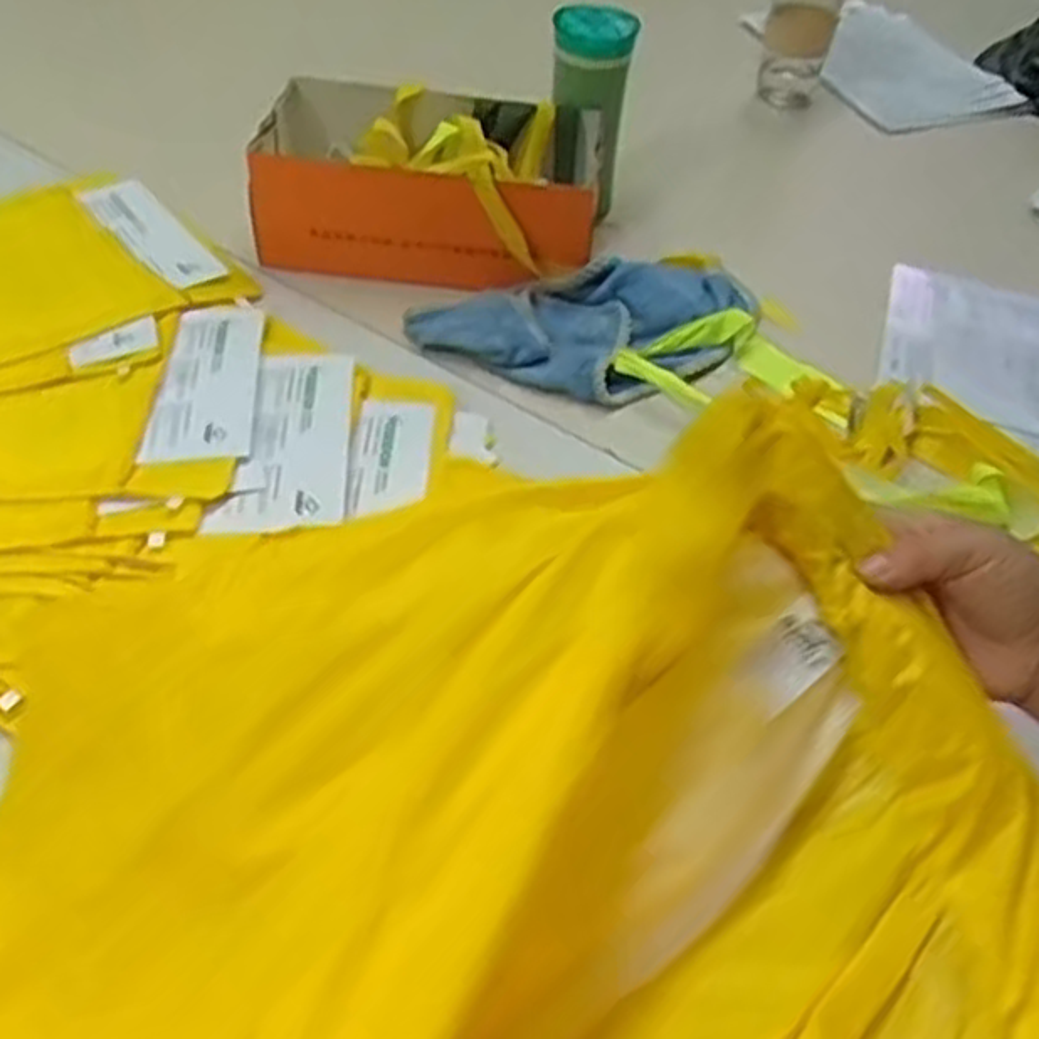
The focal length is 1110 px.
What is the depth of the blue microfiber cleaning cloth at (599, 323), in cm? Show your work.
Opposite edges: (425, 351), (720, 269)
True size ≈ 25.9 cm
Size in pixels = sqrt((720 - 425)^2 + (351 - 269)^2) = 306 px
Depth = focal length * true size / size in pixels = 1110 * 25.9 / 306 = 94.0 cm
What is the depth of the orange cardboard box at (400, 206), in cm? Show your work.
Opposite edges: (246, 168), (597, 206)
True size ≈ 32.2 cm
Size in pixels = sqrt((597 - 246)^2 + (206 - 168)^2) = 353 px
Depth = focal length * true size / size in pixels = 1110 * 32.2 / 353 = 101.3 cm
